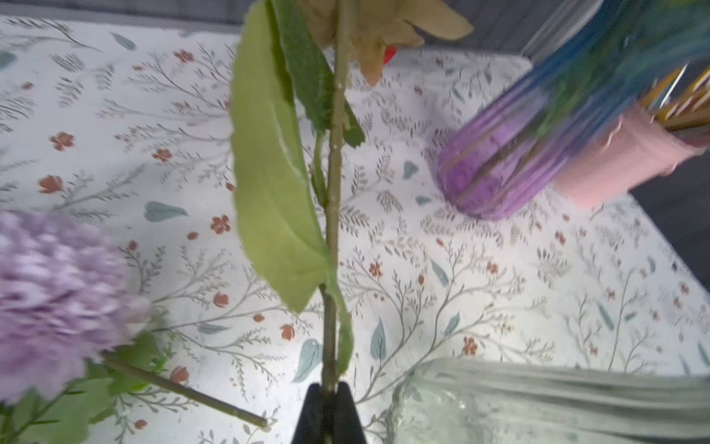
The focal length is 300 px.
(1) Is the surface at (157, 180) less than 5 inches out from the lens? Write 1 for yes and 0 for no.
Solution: 0
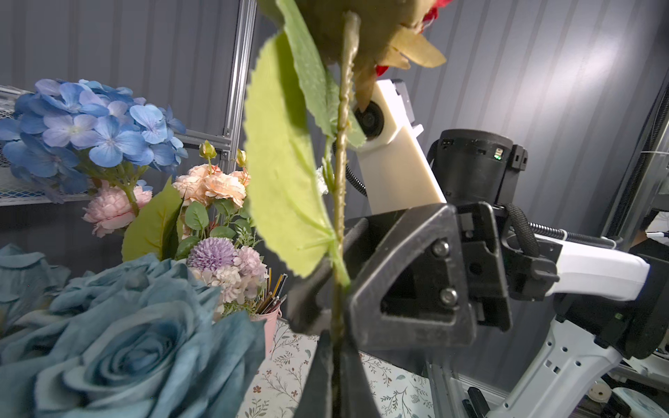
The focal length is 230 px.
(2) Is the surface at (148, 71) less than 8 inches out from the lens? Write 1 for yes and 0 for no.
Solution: 0
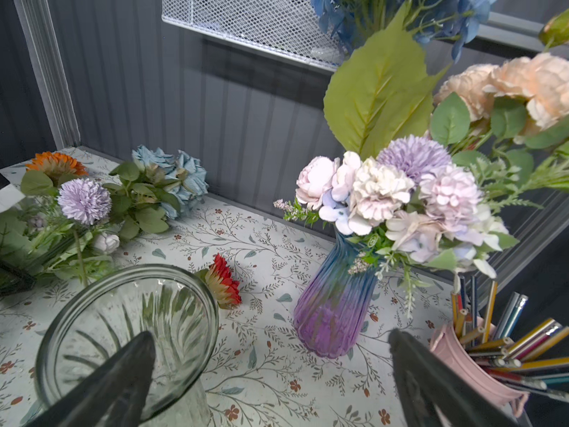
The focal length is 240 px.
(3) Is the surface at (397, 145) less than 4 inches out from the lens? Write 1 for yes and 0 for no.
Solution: 0
